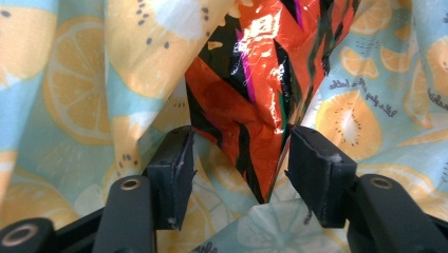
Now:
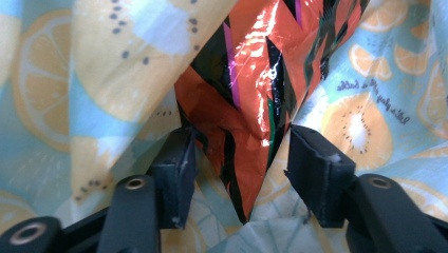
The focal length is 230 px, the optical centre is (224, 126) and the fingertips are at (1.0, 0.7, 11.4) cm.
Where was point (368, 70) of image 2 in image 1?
[357, 70]
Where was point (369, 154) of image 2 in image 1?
[360, 146]
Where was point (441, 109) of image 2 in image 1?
[424, 101]
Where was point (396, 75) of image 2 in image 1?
[383, 74]
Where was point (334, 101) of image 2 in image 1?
[327, 99]
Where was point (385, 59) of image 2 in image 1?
[372, 60]
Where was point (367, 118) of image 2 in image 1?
[357, 114]
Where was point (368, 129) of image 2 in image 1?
[358, 123]
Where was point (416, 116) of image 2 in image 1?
[403, 109]
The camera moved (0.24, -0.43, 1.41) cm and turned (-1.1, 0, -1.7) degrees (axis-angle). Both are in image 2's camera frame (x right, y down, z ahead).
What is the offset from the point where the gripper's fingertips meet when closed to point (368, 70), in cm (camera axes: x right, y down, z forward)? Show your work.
Same point in image 1: (357, 70)
Lens distortion: small
Without the rotation = (357, 70) rotated by (1.1, 0, 1.7) degrees = (359, 69)
Parallax in x = 359 - 368 = -9 px, too small to triangulate
Estimated depth ≈ 16.1 cm
Right of the camera = (x - centre x) × depth / focal length = (368 - 224) × 16.1 / 230 = 10.1 cm
Down from the camera = (y - centre y) × depth / focal length = (70 - 126) × 16.1 / 230 = -3.9 cm
From the fingertips = (right, down, depth) - fingertips = (10.1, -3.9, 16.1) - (1.0, 0.7, 11.4) = (9.1, -4.6, 4.7) cm
Would the fingertips close on that exact spot? no
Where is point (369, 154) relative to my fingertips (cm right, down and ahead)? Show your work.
Same point in image 1: (360, 146)
Lens distortion: small
Without the rotation = (360, 146) rotated by (1.1, 0, 1.7) degrees = (359, 146)
Parallax in x = 359 - 369 = -10 px
Pixels from centre = 359 - 224 = 135 px
Depth = (focal length × move right - pixels from centre × move ahead) / parallax = (230 × 0.24 - 135 × 1.41) / (-10) = (55.2 - 190.35) / (-10) = -135.15 / (-10) = 13.5 cm
Right of the camera = (x - centre x) × depth / focal length = (369 - 224) × 13.5 / 230 = 8.5 cm
Down from the camera = (y - centre y) × depth / focal length = (154 - 126) × 13.5 / 230 = 1.6 cm
From the fingertips = (right, down, depth) - fingertips = (8.5, 1.6, 13.5) - (1.0, 0.7, 11.4) = (7.5, 0.9, 2.1) cm
Would the fingertips close on that exact spot? no
